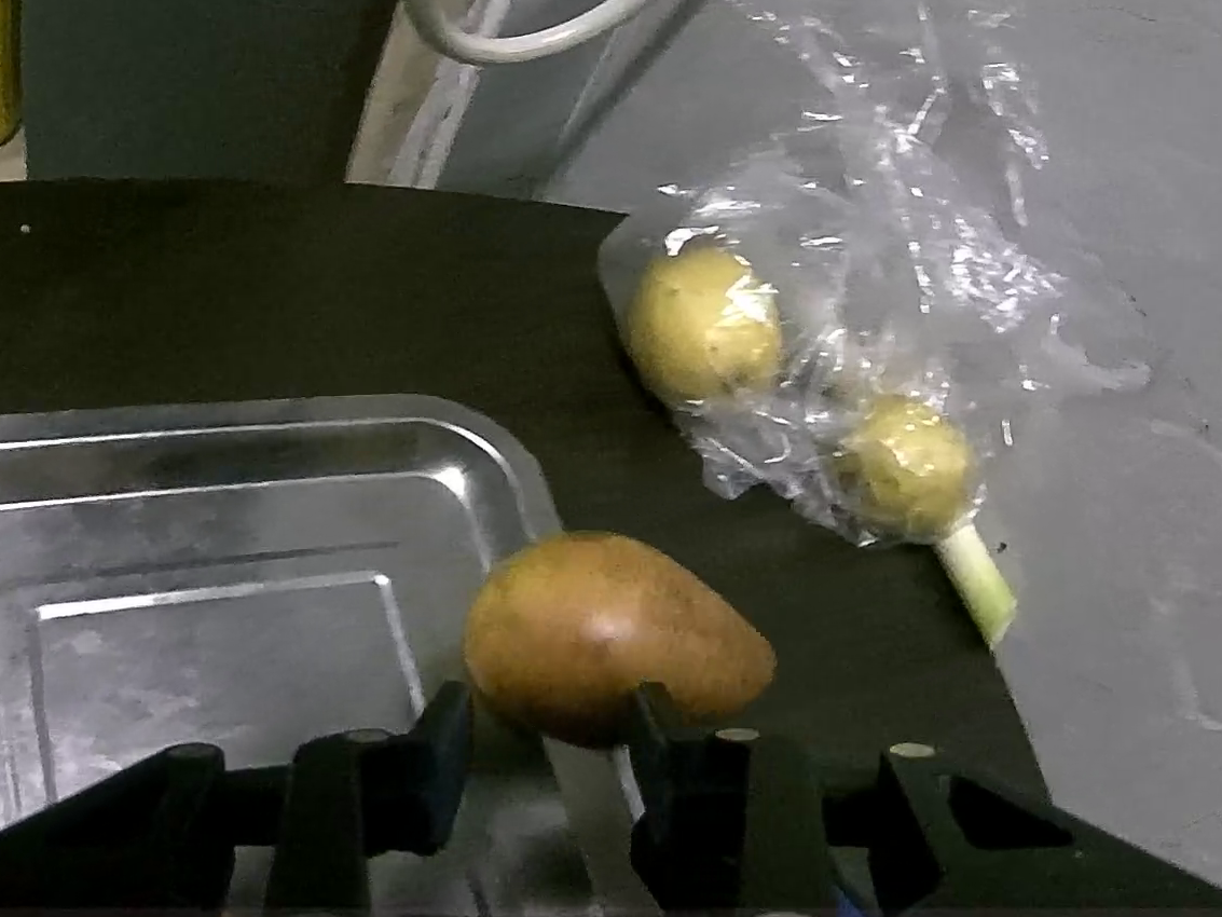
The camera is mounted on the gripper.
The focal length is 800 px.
Q: Verify: width of the yellow-green fruit at (703, 323) > 12 cm?
A: No.
Q: Which is nearer to the camera, would you say: the metal tray or the yellow-green fruit at (703, 323)? Reply in plain English.
A: Of the metal tray and the yellow-green fruit at (703, 323), the one in front from the camera's view is the metal tray.
Q: Depth reading at the plastic bag? Reply in plain English.
A: The plastic bag lies at roughly 26.3 cm from the camera.
